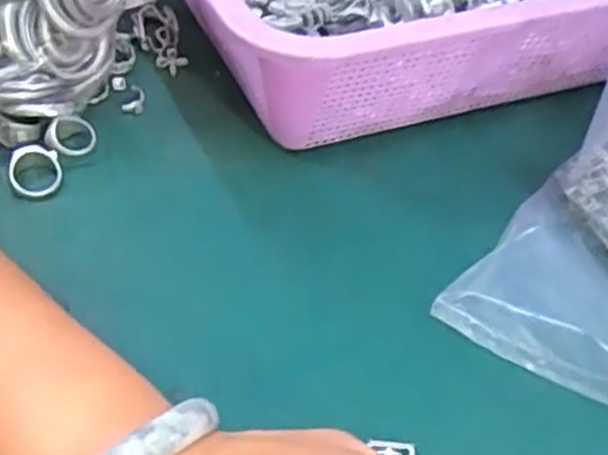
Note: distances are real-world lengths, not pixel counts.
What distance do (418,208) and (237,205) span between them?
0.266 feet

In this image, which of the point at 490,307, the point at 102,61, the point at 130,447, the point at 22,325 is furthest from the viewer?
the point at 102,61

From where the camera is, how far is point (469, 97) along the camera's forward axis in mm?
398

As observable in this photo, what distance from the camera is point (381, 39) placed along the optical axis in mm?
306

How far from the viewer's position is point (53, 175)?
1.125ft

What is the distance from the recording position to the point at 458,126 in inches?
16.07

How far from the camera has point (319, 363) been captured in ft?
0.972

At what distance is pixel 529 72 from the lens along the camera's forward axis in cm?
39.7

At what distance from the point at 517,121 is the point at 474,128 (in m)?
0.025

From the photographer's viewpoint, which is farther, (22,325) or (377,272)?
(377,272)

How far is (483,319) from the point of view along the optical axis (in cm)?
31.9

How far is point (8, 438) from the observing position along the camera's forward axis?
19.7 cm

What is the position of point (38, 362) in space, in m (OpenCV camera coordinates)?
(-0.076, 0.038, 0.214)

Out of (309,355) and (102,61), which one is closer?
(309,355)

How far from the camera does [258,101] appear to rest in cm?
34.3

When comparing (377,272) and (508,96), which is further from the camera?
(508,96)

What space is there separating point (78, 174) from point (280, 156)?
3.73 inches

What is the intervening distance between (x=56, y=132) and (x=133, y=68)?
0.237ft

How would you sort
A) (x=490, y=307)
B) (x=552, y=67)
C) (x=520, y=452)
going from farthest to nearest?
1. (x=552, y=67)
2. (x=490, y=307)
3. (x=520, y=452)

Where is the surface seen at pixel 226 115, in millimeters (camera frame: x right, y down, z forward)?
(-40, -56, 387)

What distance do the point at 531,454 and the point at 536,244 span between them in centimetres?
9.4

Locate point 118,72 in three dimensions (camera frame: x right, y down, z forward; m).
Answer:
(-0.097, -0.080, 0.397)
